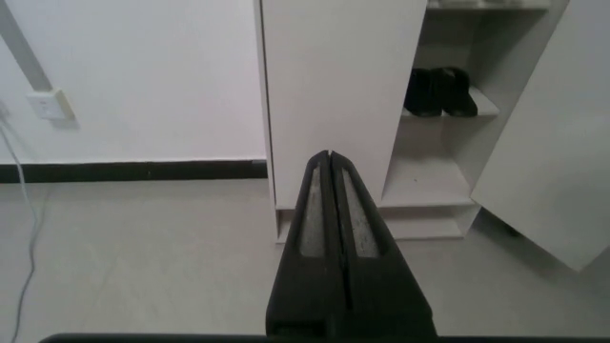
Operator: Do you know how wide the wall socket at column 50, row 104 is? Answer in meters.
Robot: Probably around 0.080 meters.
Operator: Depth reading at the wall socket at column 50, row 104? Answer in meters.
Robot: Roughly 0.740 meters.
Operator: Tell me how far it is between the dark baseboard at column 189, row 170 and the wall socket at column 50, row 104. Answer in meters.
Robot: Estimated: 0.352 meters.
